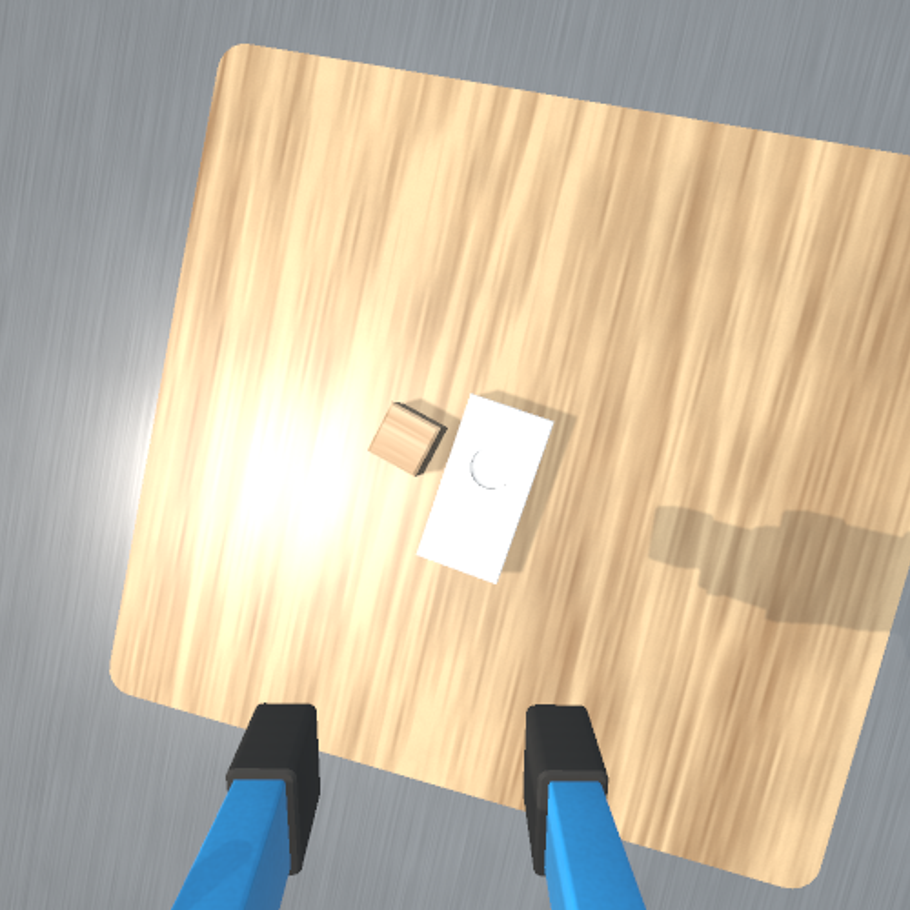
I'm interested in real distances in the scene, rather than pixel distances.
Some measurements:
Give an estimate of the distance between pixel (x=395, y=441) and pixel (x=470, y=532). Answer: 0.047m
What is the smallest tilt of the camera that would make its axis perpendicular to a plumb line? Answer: 82 degrees
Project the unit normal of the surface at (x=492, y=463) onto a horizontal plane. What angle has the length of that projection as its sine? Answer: 0 degrees
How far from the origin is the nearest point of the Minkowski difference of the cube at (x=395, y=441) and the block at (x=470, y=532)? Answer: 0.007m
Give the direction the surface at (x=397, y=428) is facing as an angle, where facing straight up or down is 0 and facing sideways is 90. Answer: 0 degrees
